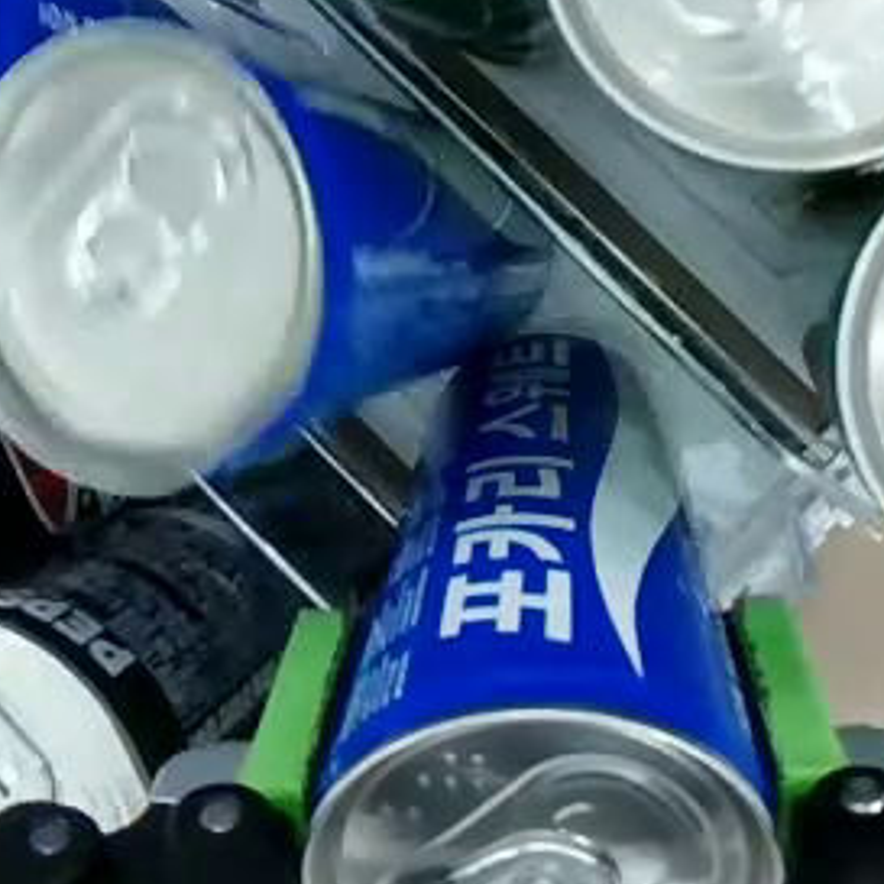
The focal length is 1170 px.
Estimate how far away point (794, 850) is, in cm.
9.8
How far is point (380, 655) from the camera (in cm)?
12.1
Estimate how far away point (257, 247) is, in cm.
11.6
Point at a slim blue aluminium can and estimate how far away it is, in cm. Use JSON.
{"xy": [539, 840], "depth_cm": 10.4}
